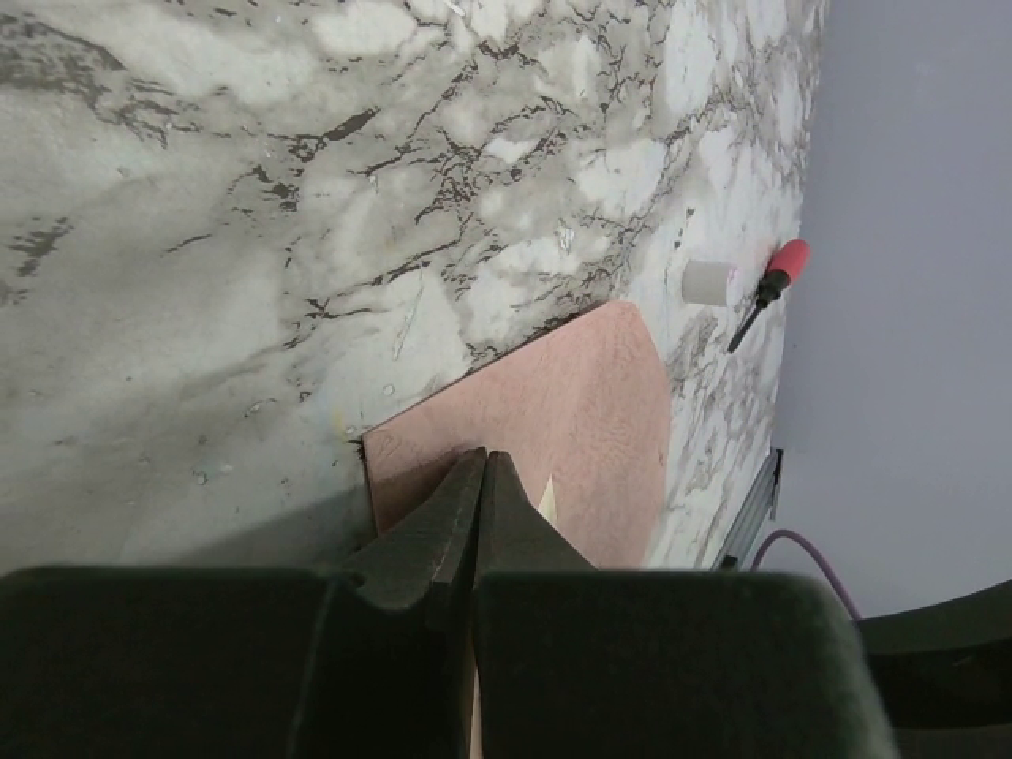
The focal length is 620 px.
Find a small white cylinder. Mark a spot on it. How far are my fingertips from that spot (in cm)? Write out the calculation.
Where the fingertips would meet: pixel (483, 465), depth ≈ 14.9 cm
Small white cylinder: pixel (707, 282), depth ≈ 28.2 cm
Forward = object depth - fingertip depth = 28.2 - 14.9 = 13.3 cm
Right of the fingertips ≈ 9.6 cm
Down from the fingertips ≈ -6.7 cm
Distance = sqrt(forward^2 + right^2 + down^2) = sqrt(13.3^2 + 9.6^2 + (-6.7)^2) = 17.7 cm
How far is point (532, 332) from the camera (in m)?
0.171
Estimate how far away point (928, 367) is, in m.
0.595
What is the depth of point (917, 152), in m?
0.548
